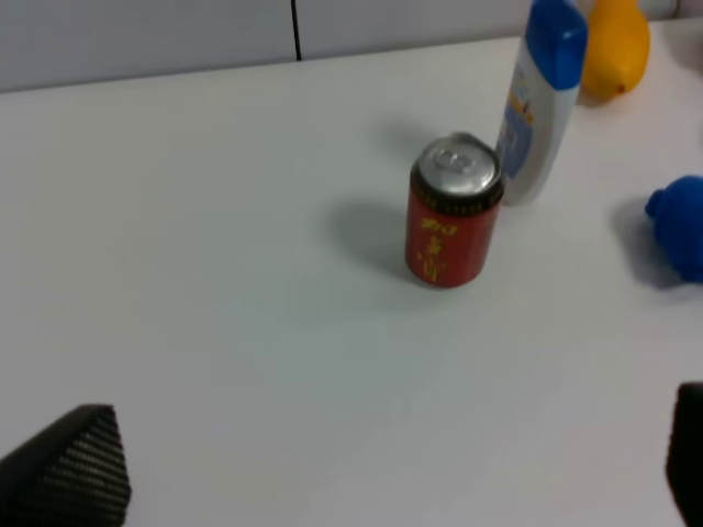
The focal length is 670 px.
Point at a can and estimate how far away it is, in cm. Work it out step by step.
Position in the image: (457, 187)
Endpoints: (409, 207), (497, 213)
Apparent span = √((497 - 409)² + (213 - 207)²) = 88 px
Real span ≈ 5.9 cm
Distance from the camera = focal length × real span / apparent span = 670 × 5.9 / 88 = 44.9 cm
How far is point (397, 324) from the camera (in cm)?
50.2
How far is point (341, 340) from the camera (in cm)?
49.4
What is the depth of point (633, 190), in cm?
57.8
